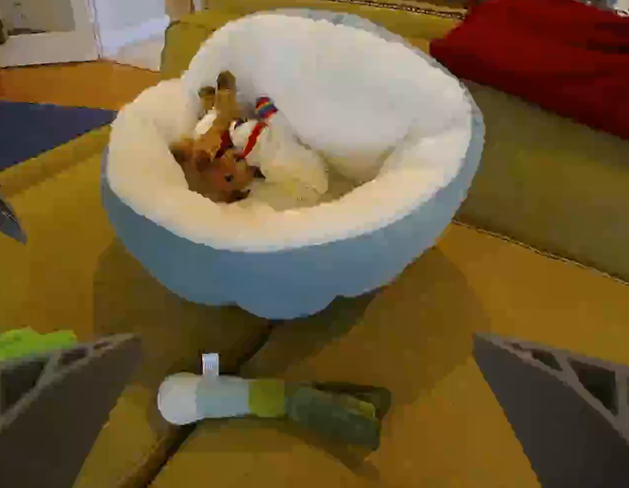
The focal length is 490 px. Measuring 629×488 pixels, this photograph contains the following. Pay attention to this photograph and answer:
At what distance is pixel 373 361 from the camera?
586mm

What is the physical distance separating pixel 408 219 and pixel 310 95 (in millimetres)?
239

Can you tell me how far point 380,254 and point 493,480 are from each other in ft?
0.835

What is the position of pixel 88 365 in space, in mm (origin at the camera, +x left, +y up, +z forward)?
(43, -23, 90)

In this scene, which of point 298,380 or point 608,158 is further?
point 608,158

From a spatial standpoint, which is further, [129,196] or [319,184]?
[319,184]

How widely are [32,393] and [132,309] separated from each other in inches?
23.52

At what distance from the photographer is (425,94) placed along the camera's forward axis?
0.556 metres

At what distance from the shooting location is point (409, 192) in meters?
0.523

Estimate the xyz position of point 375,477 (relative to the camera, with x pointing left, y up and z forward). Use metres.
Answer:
(-0.061, -0.233, 0.480)

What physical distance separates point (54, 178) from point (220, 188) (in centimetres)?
42.5

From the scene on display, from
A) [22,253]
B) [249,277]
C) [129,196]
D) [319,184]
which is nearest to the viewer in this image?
[249,277]

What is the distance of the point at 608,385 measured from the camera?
0.079 metres

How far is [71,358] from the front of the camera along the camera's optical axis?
0.295 ft

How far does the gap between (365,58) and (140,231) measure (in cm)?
33.9

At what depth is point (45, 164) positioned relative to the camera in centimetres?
101.8

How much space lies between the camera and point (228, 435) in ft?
1.710

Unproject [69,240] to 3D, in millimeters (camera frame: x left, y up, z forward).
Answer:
(387, 2, 742)

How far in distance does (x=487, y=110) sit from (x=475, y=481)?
0.582 metres

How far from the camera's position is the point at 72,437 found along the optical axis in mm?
86

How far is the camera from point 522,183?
2.576ft

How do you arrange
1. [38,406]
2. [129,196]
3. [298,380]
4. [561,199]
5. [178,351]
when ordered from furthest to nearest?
1. [561,199]
2. [178,351]
3. [298,380]
4. [129,196]
5. [38,406]

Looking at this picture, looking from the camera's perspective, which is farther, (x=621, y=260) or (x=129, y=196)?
(x=621, y=260)
